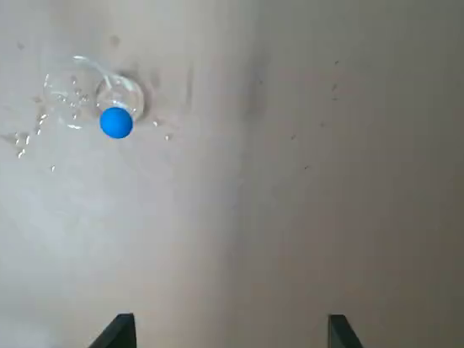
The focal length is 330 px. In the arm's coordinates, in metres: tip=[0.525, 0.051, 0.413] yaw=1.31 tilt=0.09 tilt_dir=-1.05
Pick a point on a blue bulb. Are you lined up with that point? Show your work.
Blue bulb: at (114, 120)
Spot straight below the gripper: (262, 193)
Offset right in the image ≈ -0.151 m
Offset up in the image ≈ 0.109 m
Image right, in the arm's axes = (cos(yaw), sin(yaw)) = (cos(1.31), sin(1.31)) = (0.258, 0.966)
Image up, in the arm's axes = (-sin(yaw), cos(yaw)) = (-0.966, 0.258)
Move = offset right · image right + offset up · image up = -0.151 · (0.258, 0.966) + 0.109 · (-0.966, 0.258) = (-0.144, -0.118) m
New position = tip + move = (0.525, 0.051) + (-0.144, -0.118) = (0.381, -0.067) m
Distance to move = √((-0.144)² + (-0.118)²) = 0.186 m
Lined up (within 0.02 m)? 0.186 ≥ 0.02, so no
